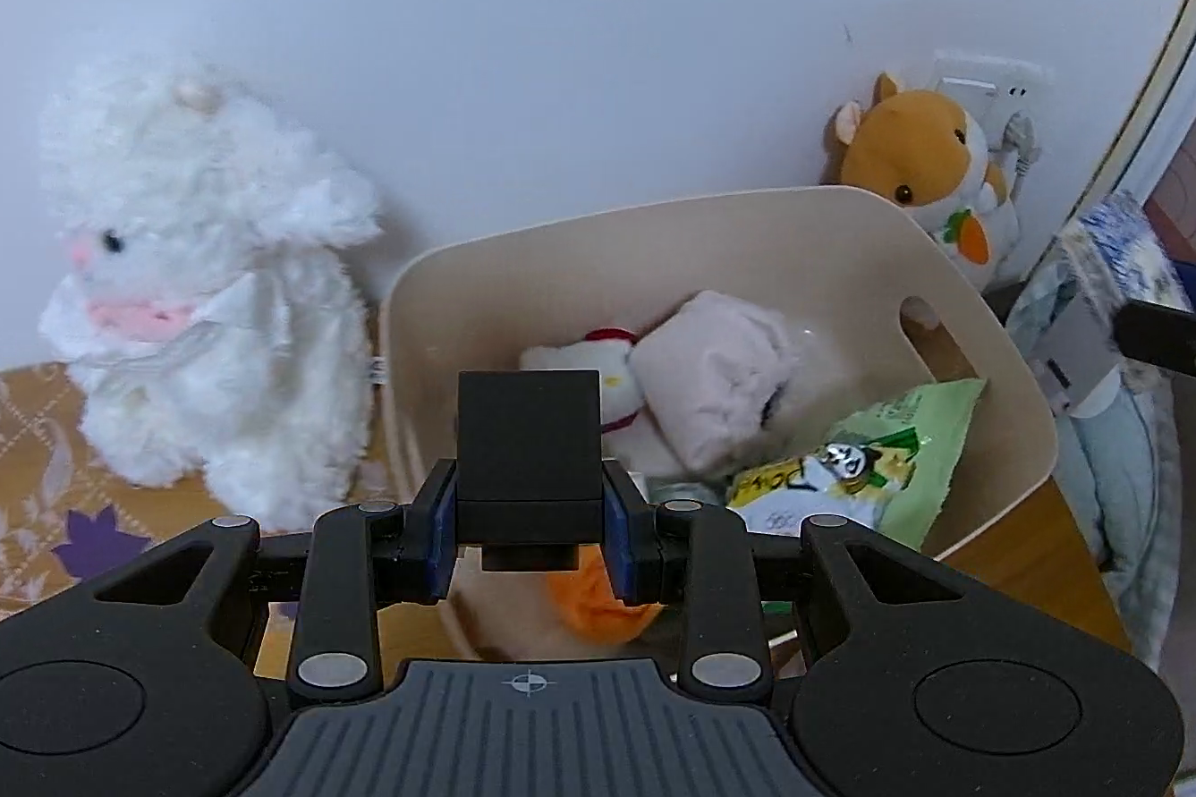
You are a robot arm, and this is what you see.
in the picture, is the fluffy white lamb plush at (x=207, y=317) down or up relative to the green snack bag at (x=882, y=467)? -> up
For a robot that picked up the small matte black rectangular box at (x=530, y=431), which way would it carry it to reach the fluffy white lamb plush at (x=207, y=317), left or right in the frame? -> left
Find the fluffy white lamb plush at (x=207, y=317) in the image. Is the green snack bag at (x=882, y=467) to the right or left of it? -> right
